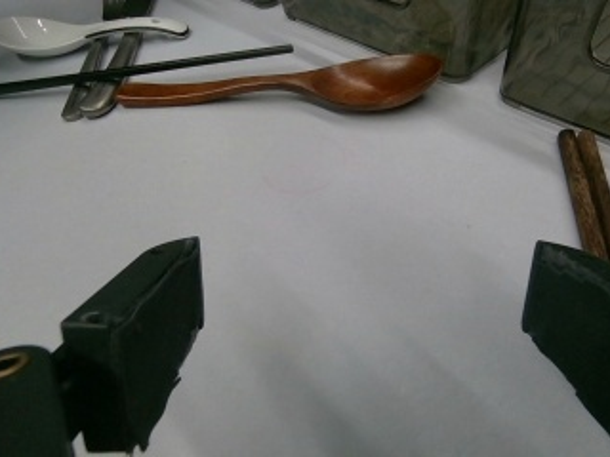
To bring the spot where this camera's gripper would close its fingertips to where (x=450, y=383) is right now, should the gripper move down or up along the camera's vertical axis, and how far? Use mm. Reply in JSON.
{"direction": "down", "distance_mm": 39}

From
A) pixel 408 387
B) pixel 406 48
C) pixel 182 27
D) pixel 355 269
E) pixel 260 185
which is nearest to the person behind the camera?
pixel 408 387

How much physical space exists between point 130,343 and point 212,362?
0.257ft

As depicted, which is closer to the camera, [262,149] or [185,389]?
[185,389]

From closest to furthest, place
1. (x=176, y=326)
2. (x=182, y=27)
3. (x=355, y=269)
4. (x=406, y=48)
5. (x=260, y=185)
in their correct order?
(x=176, y=326) → (x=355, y=269) → (x=260, y=185) → (x=406, y=48) → (x=182, y=27)

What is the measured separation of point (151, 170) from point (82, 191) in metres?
0.033

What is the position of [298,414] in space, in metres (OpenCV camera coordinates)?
(-0.002, 0.055, 0.122)

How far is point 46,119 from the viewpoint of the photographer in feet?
0.822

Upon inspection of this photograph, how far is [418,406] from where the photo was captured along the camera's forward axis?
0.385ft

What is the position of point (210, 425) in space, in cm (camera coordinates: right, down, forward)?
(-2.8, 5.8, 12.4)

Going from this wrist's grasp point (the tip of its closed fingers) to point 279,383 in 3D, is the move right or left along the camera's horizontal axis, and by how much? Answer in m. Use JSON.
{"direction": "left", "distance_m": 0.021}

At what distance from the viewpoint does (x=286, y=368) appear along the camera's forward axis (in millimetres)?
131

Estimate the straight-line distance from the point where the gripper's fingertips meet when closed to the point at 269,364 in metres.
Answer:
0.049

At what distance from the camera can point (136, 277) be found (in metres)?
0.074

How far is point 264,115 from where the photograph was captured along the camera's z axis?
220 mm

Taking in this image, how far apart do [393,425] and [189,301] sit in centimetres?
7.1

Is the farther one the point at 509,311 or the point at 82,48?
the point at 82,48

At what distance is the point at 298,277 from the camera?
0.152m

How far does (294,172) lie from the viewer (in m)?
0.188

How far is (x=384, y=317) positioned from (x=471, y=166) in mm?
81

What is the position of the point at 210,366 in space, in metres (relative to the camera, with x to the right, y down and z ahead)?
(-0.030, 0.045, 0.135)

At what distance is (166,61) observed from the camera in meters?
0.254

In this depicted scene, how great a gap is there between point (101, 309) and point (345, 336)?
0.087 m

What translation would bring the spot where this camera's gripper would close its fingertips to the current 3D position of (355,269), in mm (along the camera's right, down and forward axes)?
(5, 8, 38)

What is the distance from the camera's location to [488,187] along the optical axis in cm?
16.5

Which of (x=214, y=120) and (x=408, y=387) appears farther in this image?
(x=214, y=120)
